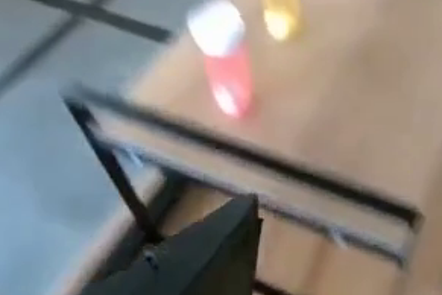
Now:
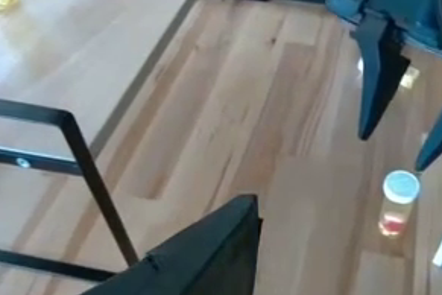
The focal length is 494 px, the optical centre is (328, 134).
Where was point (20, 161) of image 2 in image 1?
[333, 234]
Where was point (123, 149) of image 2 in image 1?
hidden
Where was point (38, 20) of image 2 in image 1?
[324, 56]
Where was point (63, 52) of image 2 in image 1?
[358, 101]
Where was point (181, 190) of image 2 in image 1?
[416, 236]
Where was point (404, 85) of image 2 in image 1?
out of view
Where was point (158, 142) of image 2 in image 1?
hidden
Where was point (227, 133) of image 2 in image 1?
out of view
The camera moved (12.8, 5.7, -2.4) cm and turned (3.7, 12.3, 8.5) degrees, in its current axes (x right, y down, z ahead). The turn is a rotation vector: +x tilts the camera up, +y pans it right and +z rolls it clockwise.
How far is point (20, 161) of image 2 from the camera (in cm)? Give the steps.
Match in image 1: (333, 234)
Lens distortion: small
Corrected for the turn = (333, 234) rotated by (-3.7, -12.3, -8.5) degrees = (243, 276)
Shift in x = 243 - 20 = 223 px
Pixels from centre = 243 - 328 = -85 px
Depth = (focal length * move right - pixels from centre * move ahead) / shift = (494 * 12.8 - (-85) * (-2.4)) / 223 = (6323.2 - 204) / 223 = 6119.2 / 223 = 27.4 cm
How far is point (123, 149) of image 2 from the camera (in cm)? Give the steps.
Match in image 1: hidden, so can't triangulate
Estimated depth: about 46.2 cm
